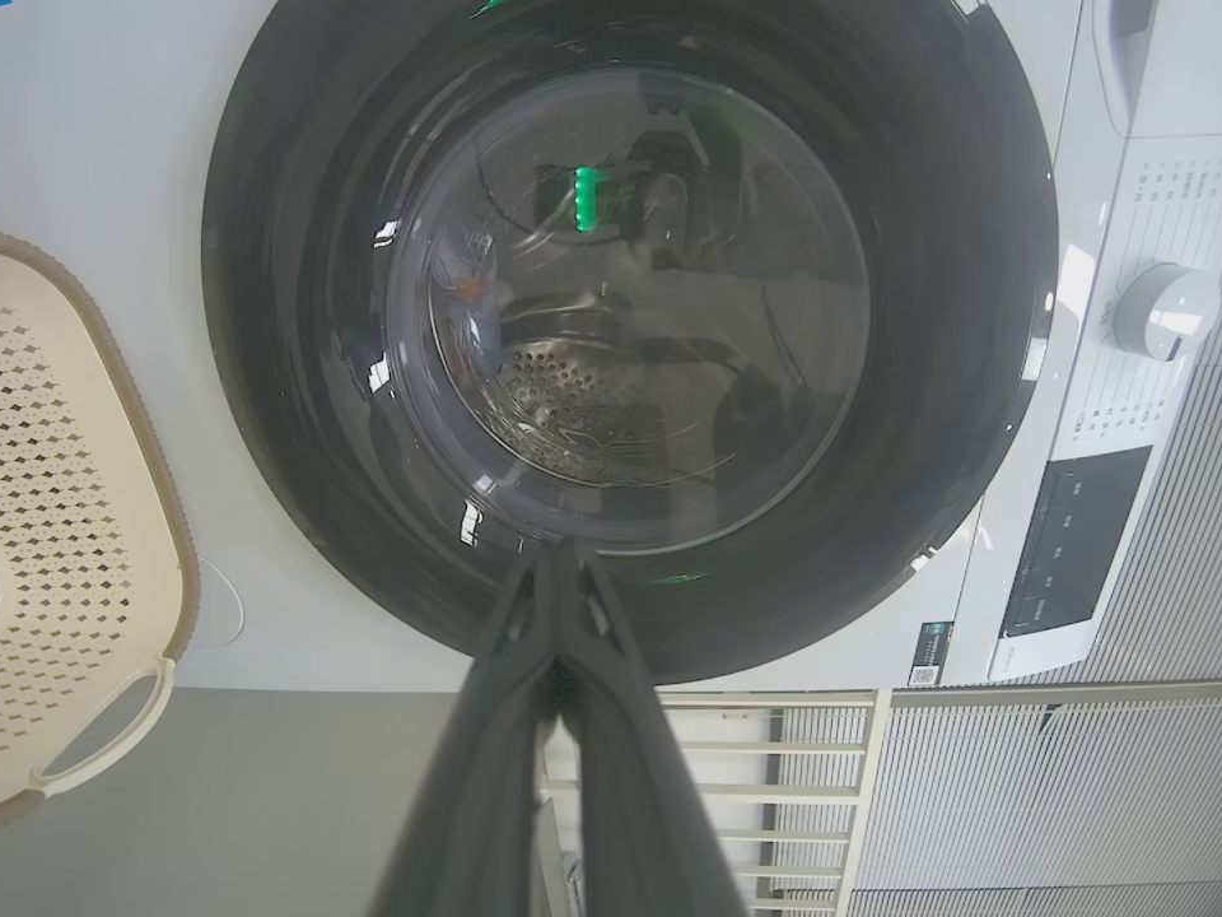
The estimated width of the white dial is 2.1 inches.
